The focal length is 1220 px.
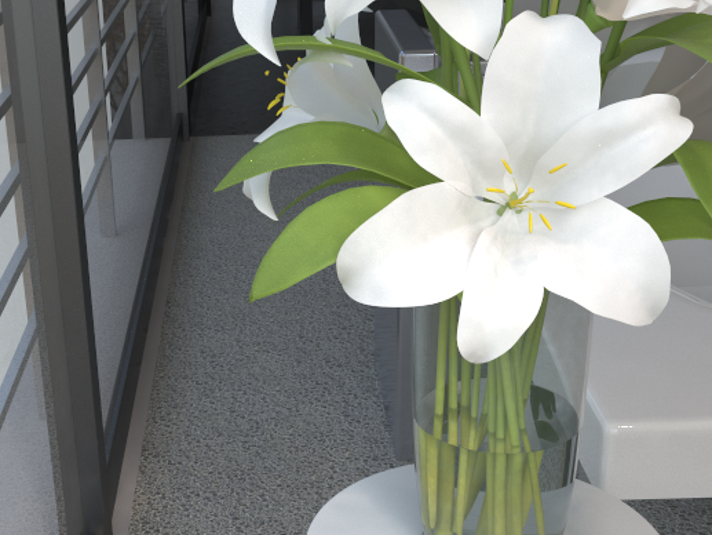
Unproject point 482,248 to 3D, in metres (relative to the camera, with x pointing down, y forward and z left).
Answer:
(-0.01, 0.76, -0.08)

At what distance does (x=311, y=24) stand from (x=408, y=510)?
127 inches

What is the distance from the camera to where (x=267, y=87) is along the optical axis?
4225mm

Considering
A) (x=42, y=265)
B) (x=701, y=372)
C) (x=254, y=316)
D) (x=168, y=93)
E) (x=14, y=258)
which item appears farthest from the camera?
(x=168, y=93)

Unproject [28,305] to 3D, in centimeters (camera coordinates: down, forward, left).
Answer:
(8, 240, 66)

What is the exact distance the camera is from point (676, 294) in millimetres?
1531

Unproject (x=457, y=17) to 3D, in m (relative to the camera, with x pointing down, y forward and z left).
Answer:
(-0.16, 0.78, -0.06)

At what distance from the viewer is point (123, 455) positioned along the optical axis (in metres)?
2.15

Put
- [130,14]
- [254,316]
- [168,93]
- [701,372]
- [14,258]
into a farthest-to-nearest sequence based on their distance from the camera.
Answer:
[168,93], [130,14], [254,316], [14,258], [701,372]

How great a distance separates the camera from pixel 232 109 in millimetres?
4240

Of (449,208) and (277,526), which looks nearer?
(449,208)

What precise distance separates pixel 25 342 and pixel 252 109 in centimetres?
202

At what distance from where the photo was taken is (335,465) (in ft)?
7.00

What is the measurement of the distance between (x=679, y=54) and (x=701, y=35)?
0.48 ft

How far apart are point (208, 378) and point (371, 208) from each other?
170 centimetres

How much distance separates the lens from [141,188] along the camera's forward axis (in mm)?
3673

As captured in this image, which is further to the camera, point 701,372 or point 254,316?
point 254,316

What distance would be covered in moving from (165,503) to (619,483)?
98cm

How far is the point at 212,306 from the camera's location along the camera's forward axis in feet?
9.22

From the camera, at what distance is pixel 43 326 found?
2.23m

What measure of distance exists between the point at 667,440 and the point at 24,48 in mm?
1556

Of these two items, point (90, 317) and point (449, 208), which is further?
point (90, 317)

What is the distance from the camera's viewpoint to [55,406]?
219cm
